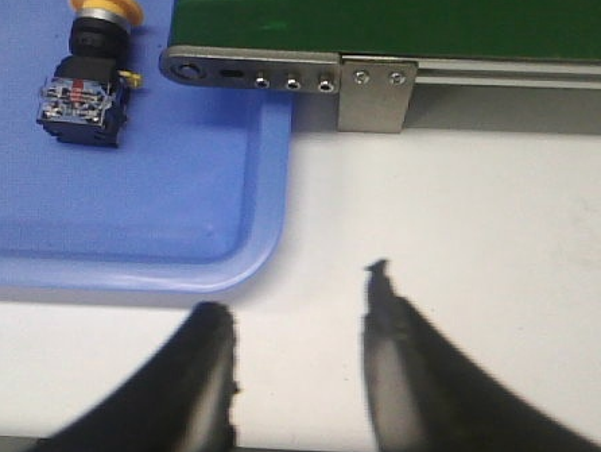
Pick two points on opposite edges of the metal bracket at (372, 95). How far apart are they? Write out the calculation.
True size: about 3.3 cm
Edges: (339, 93), (409, 98)
Apparent size = sqrt((409 - 339)^2 + (98 - 93)^2) = 70 px
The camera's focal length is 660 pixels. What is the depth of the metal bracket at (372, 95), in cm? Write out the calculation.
Depth = focal length * true size / apparent size = 660 * 3.3 / 70 = 31.1 cm
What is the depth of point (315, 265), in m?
0.32
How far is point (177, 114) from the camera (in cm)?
35.2
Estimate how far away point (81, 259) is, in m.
0.30
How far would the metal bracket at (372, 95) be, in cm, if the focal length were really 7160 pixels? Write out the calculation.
Depth = focal length * true size / apparent size = 7160 * 3.3 / 70 = 337.5 cm
